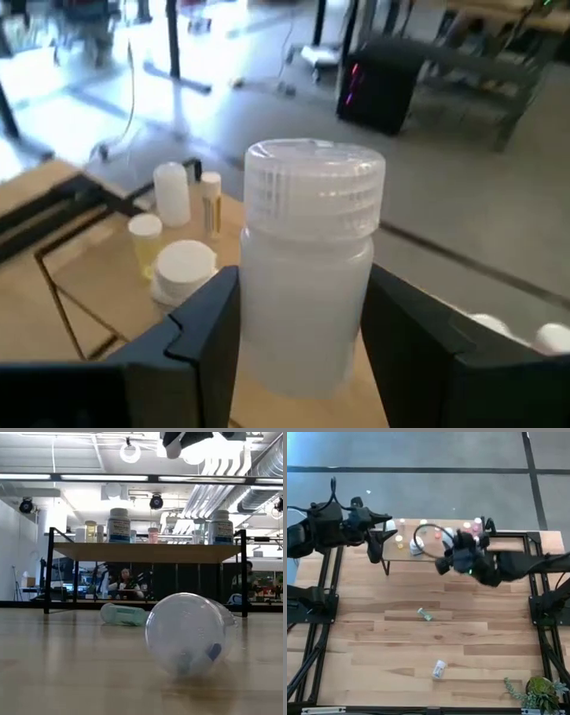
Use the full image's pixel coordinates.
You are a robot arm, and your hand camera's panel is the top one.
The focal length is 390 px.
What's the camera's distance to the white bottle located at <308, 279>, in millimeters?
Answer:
Around 84 millimeters.
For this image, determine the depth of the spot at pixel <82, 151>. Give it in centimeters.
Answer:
Maybe 229 centimeters.
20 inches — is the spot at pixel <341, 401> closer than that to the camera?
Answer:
yes
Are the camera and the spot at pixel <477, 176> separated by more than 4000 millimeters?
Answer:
no
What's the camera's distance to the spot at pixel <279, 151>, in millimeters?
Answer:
Roughly 85 millimeters from the viewpoint.
